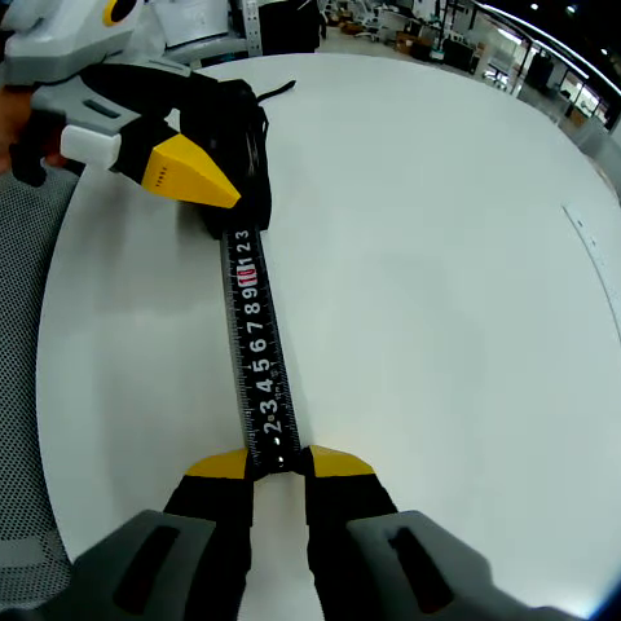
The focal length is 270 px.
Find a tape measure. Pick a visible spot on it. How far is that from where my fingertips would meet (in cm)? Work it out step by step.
Where the fingertips would meet: at (290, 445), depth ≈ 12.5 cm
Tape measure: at (265, 400), depth ≈ 11.9 cm
Ahead = object depth − fingertip depth = 11.9 − 12.5 = -0.6 cm
Right of the fingertips ≈ -1.1 cm
Down from the fingertips ≈ -2.6 cm
Total distance = √(ahead² + right² + down²) = √((-0.6)² + (-1.1)² + (-2.6)²) = 2.9 cm
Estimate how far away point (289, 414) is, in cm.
11.7
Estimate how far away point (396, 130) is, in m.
0.214
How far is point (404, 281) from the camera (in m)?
0.154
